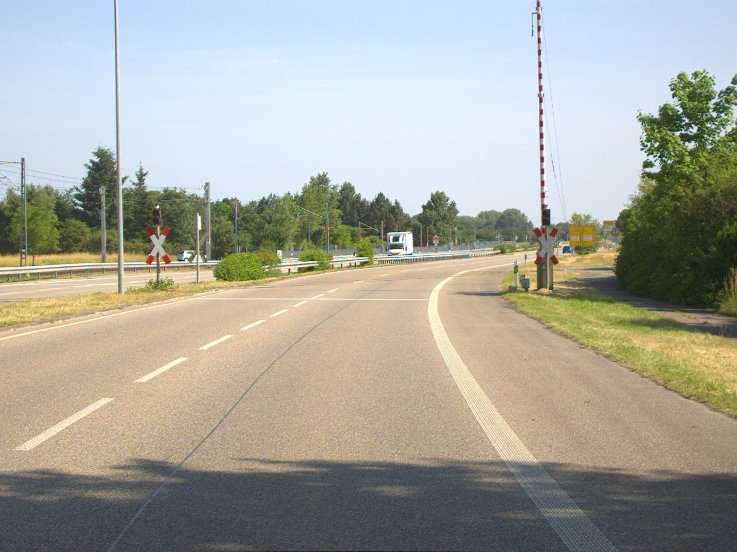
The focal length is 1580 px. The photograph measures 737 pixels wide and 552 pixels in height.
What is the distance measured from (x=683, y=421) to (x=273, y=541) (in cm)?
675

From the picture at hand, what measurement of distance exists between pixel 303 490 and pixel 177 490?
786 mm

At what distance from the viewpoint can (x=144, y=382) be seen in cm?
1734

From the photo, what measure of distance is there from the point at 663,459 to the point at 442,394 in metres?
5.09

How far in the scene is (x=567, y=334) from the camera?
2756 centimetres

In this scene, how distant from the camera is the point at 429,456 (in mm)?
11447

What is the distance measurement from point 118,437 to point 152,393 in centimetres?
367

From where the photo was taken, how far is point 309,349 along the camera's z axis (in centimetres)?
2313

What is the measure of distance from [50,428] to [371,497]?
4.15 m

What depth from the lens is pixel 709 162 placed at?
4901 centimetres

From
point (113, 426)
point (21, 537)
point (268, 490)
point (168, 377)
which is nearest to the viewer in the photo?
point (21, 537)

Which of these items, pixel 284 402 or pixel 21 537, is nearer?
pixel 21 537

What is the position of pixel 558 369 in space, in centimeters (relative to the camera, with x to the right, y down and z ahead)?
(238, 116, 1981)

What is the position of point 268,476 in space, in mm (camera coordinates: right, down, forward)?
(-655, 1309, 10352)

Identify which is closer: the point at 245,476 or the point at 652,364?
the point at 245,476

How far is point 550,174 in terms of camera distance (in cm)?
5355

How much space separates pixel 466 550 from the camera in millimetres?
7947

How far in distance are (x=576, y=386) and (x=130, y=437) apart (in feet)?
21.3

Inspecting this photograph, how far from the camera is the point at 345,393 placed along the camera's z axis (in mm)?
16316

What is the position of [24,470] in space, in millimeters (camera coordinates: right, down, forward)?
(-2286, 1284, 10456)

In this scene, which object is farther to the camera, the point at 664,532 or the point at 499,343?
the point at 499,343

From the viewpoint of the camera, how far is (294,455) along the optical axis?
1147 cm

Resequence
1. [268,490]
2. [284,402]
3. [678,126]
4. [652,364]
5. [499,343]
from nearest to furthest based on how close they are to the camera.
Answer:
[268,490] < [284,402] < [652,364] < [499,343] < [678,126]
